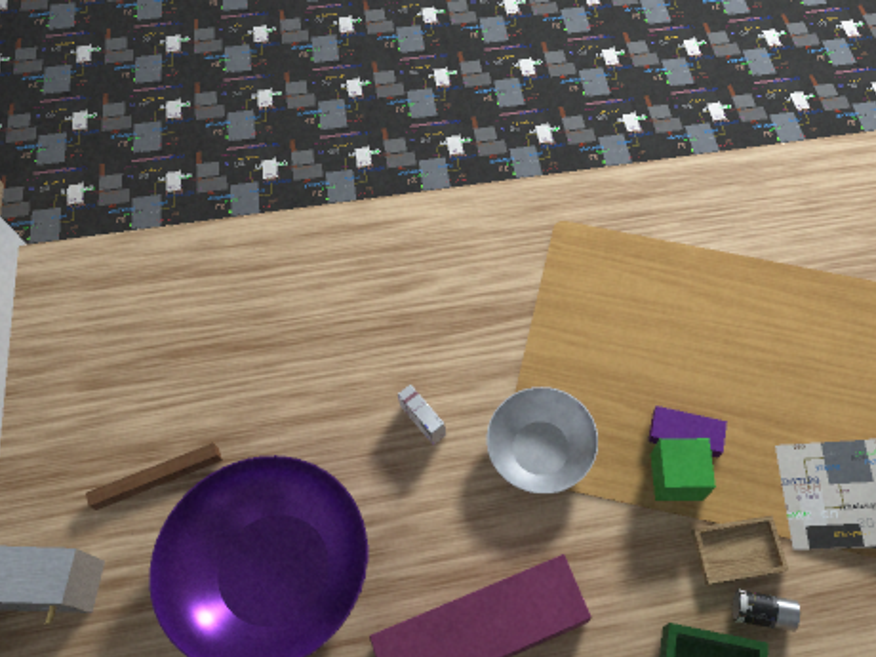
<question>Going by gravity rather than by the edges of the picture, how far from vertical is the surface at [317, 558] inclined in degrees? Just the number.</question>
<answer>90</answer>
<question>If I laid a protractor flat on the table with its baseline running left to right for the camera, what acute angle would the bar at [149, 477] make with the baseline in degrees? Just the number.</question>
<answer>22</answer>
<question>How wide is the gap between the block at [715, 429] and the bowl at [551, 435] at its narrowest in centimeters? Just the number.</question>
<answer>5.2</answer>
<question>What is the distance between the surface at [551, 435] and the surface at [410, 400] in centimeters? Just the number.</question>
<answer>13.6</answer>
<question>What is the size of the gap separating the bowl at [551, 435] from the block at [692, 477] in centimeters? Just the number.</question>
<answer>5.2</answer>
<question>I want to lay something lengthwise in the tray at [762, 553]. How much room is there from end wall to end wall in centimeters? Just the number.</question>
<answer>6.4</answer>
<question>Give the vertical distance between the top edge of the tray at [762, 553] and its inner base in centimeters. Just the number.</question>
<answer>0.8</answer>
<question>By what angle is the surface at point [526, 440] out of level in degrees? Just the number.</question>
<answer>1</answer>
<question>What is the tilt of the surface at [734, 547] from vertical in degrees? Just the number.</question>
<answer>90</answer>
